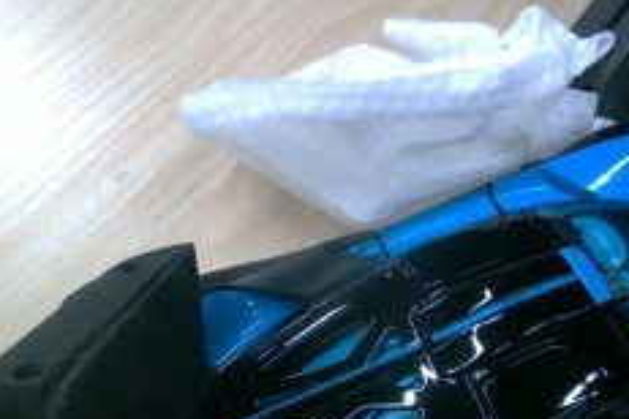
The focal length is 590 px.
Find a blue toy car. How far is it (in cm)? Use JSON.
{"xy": [458, 355], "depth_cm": 8.9}
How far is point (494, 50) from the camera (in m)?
0.131
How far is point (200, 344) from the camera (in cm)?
8.3
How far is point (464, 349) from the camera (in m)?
0.090
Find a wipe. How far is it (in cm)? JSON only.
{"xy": [385, 129], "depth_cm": 12.2}
